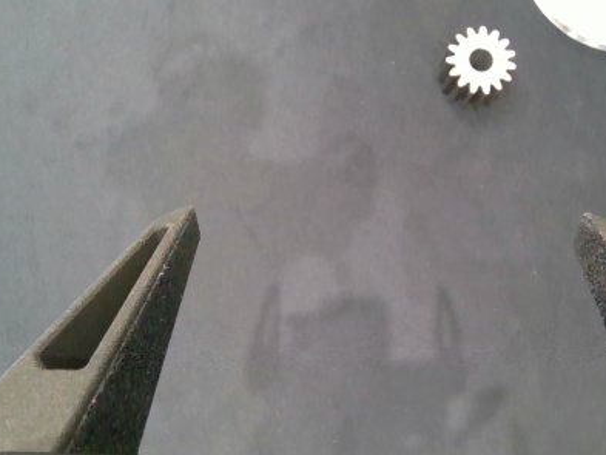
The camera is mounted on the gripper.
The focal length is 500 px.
> Is it the case that the surface at (141, 298) lies farther from the camera than the surface at (313, 133)? Answer yes or no.
no
> Between the surface at (509, 338) and the loose gear located at (480, 64), what's the distance (cm)? Reply in plain English.
Roughly 17.1 centimetres in a straight line.
> Quick one: depth of the loose gear located at (480, 64) (cm)? Reply in plain English.
About 30.3 centimetres from the camera.
> depth from camera for the surface at (205, 366)
(in cm) Reply in plain English.
The surface at (205, 366) sits about 30.7 centimetres away.
